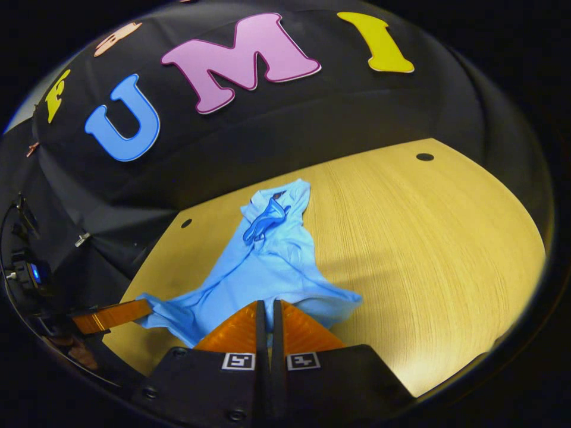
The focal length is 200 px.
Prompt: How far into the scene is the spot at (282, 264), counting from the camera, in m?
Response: ~0.309 m

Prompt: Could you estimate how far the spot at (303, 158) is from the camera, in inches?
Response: ~23.0 in

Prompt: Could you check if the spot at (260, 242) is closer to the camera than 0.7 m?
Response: yes

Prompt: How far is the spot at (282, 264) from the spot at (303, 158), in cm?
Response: ~41.0 cm

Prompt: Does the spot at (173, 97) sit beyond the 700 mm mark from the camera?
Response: no

